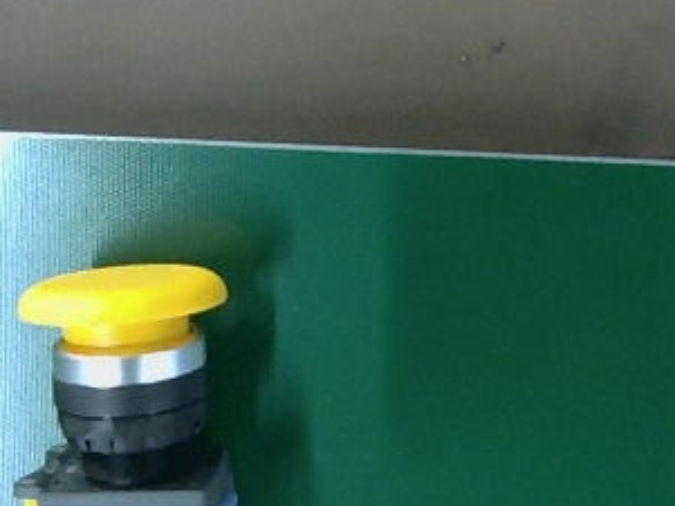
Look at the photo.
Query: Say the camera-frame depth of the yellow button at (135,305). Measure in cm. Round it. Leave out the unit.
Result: 20
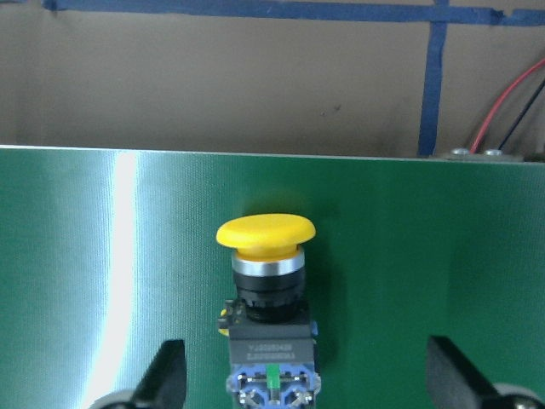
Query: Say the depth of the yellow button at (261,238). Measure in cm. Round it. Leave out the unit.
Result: 15
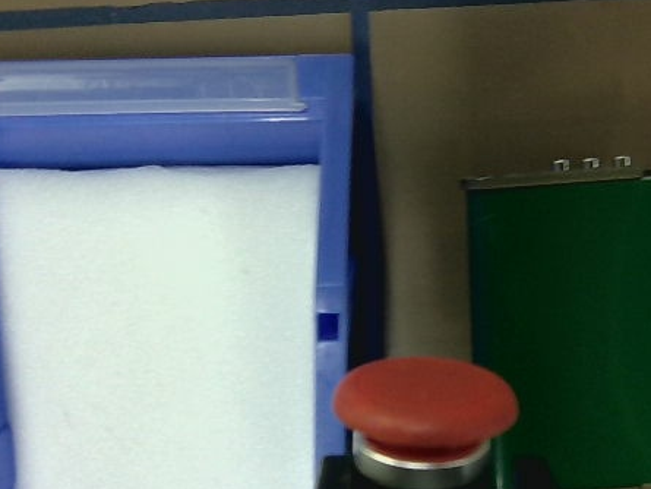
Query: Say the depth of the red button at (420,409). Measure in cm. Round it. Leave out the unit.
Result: 15
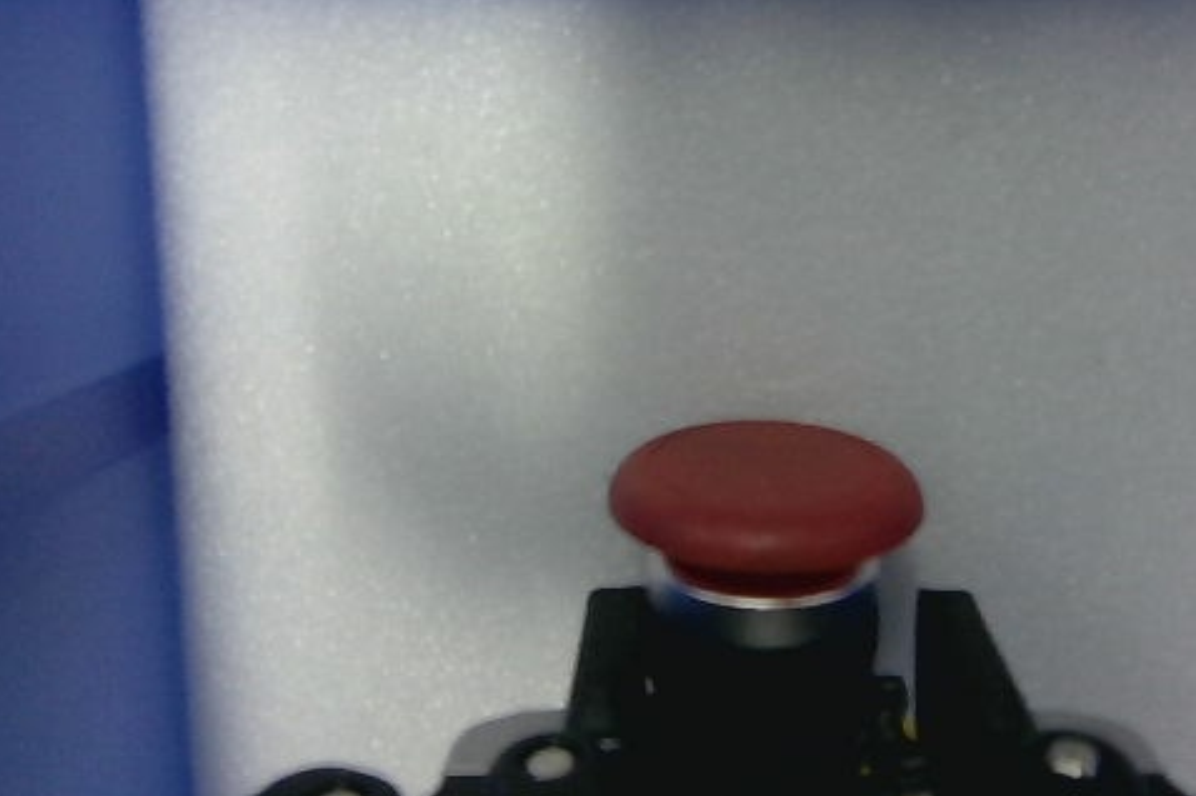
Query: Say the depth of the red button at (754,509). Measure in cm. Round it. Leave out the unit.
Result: 14
